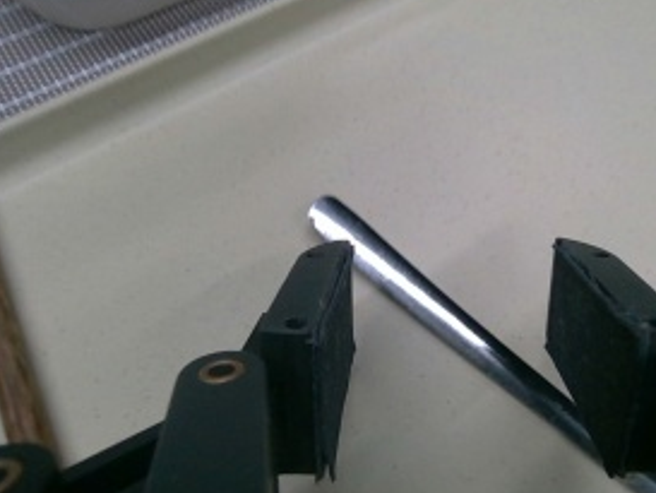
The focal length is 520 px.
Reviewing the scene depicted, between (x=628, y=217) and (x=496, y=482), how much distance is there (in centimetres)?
7.7

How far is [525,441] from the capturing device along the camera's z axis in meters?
0.108

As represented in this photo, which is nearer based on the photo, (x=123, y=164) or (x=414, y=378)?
(x=414, y=378)

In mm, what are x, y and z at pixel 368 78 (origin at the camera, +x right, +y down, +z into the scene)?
(13, -50, 156)

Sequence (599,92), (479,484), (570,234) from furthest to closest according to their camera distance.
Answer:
(599,92)
(570,234)
(479,484)

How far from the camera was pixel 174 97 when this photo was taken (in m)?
0.153

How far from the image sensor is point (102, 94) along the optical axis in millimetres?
145

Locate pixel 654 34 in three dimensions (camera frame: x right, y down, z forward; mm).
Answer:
(108, -70, 160)

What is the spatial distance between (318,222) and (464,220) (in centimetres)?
3.8

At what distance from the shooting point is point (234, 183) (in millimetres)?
142

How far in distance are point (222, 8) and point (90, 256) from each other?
3.61 inches

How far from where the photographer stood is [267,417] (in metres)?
0.062

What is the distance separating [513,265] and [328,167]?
5.5cm

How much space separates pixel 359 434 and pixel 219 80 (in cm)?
10.6

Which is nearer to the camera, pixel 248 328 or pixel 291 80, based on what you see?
pixel 248 328

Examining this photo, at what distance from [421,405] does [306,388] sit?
0.165ft

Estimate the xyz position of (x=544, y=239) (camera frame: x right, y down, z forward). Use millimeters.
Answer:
(56, -2, 129)

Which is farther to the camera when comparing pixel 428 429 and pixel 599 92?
pixel 599 92

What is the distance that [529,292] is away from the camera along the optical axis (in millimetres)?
123

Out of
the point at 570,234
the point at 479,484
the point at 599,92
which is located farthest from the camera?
the point at 599,92

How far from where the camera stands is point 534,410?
4.34 inches

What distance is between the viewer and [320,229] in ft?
0.439

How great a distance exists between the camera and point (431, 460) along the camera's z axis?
0.108 m
